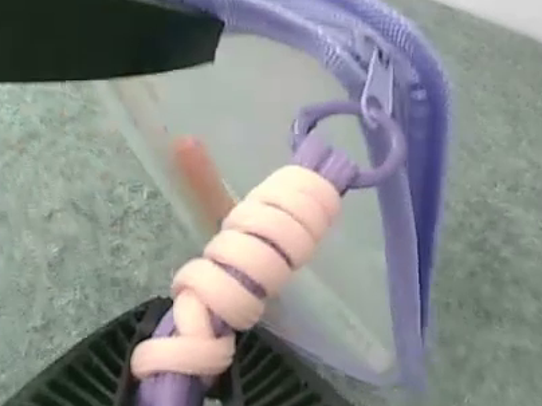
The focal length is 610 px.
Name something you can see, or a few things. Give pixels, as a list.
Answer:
- zip slider (373, 73)
- pink coiled cord (250, 261)
- thin orange-red stick (193, 174)

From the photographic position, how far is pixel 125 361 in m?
0.108

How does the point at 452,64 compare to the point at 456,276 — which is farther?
the point at 452,64

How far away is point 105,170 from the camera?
389 millimetres

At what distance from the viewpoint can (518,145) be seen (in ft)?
1.378

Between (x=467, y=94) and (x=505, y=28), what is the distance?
83 mm

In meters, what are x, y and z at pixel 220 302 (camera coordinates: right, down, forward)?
(-0.009, 0.018, 0.108)

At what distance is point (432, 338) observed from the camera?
33.9 cm

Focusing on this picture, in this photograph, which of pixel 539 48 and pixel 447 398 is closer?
pixel 447 398

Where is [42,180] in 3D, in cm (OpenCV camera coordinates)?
(-14.7, -1.5, 38.1)

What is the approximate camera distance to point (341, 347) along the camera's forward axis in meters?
0.333

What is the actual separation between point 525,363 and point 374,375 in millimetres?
79

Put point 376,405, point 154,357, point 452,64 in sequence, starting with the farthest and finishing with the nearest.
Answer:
point 452,64
point 376,405
point 154,357

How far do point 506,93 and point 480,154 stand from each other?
6.3 cm

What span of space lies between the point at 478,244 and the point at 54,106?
29.5 cm

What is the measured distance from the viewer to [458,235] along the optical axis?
14.88 inches

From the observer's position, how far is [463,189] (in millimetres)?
397

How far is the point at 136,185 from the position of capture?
1.260 feet
